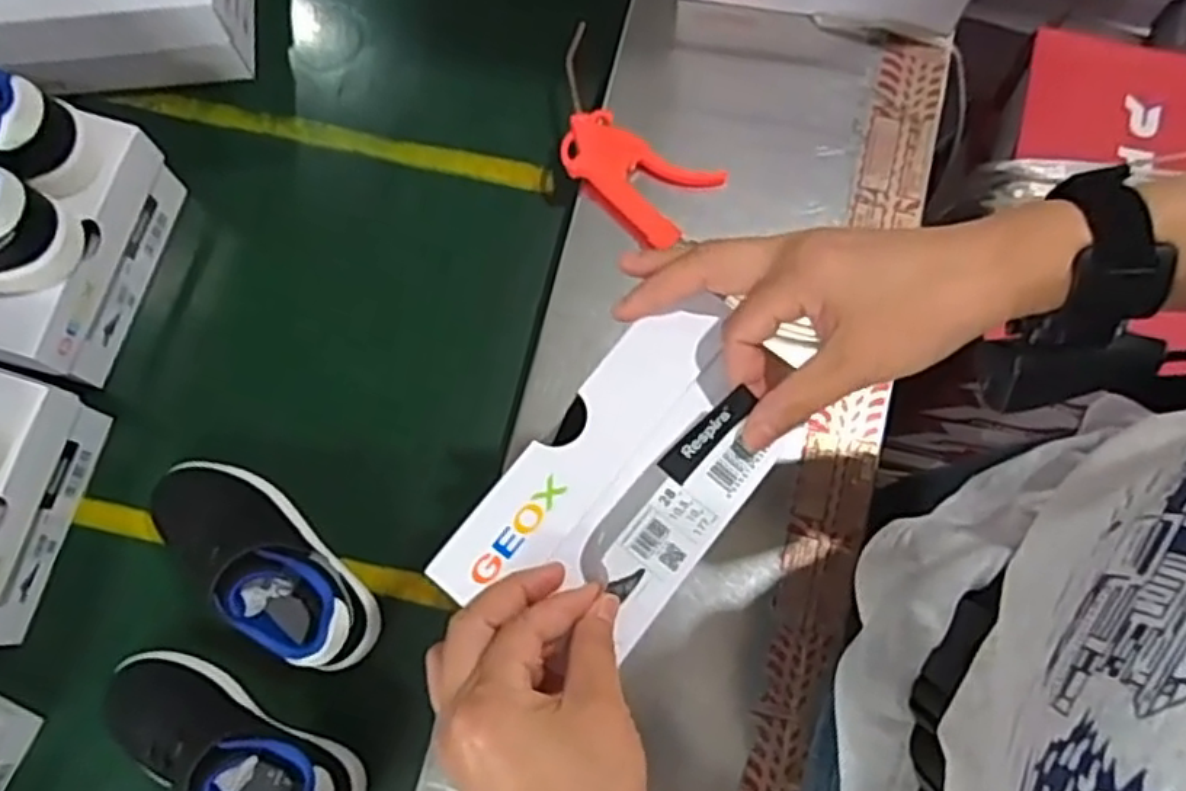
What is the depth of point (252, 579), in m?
0.563
